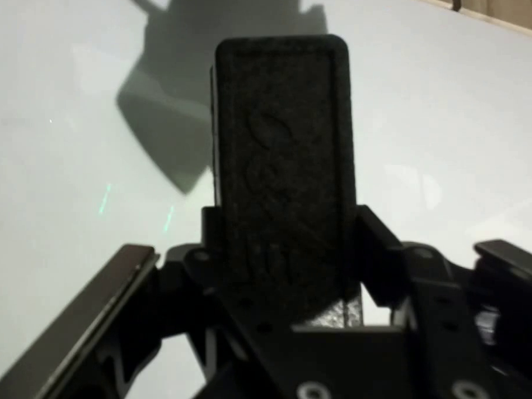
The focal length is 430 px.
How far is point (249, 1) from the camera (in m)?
0.432
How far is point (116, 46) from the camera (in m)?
0.362
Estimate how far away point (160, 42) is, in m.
0.374
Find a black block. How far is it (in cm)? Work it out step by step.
Pixel: (284, 153)
Edge pixels: (214, 180), (355, 180)
Span in the image = 355 − 214 = 141 px
Actual span ≈ 4.9 cm
Distance = focal length × actual span ÷ span in the image = 430 × 4.9 ÷ 141 = 14.9 cm
